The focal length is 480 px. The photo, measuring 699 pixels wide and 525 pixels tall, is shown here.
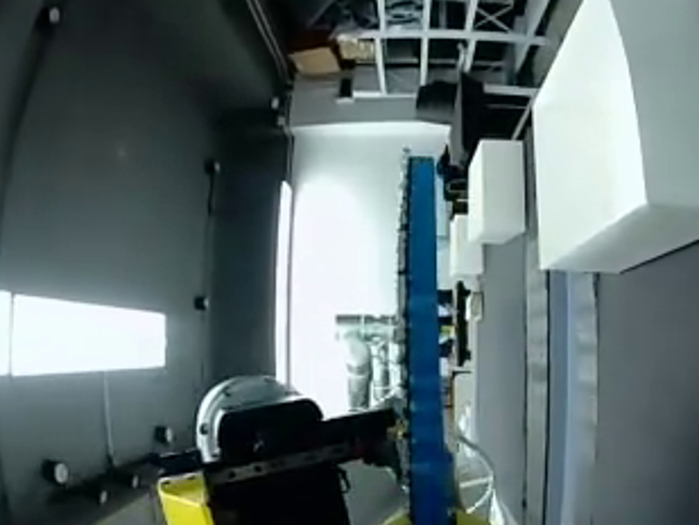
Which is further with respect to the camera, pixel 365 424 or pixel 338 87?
pixel 338 87

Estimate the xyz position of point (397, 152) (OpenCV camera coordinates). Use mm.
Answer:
(463, -1149, 4855)

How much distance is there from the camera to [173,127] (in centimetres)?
408.9

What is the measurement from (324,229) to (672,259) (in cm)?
454.0

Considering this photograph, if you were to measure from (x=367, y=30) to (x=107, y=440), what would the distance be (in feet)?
12.51

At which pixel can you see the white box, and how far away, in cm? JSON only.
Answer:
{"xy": [639, 123], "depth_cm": 37.4}

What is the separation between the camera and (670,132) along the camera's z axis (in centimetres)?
36.9

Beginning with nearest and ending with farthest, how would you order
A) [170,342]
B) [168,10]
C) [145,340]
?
[145,340] < [168,10] < [170,342]

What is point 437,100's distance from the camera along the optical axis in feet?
14.71

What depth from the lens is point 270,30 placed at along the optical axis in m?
4.41

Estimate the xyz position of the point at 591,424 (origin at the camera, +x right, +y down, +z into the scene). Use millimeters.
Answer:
(464, 306, 792)

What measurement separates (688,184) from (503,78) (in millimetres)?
4621

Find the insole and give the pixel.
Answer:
(424, 397)

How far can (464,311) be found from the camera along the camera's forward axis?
3598mm

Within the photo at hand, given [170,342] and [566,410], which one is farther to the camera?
[170,342]

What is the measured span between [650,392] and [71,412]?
3.29 m

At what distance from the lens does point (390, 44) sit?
4450 mm

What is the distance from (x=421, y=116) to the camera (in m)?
4.58

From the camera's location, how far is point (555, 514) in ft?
3.36
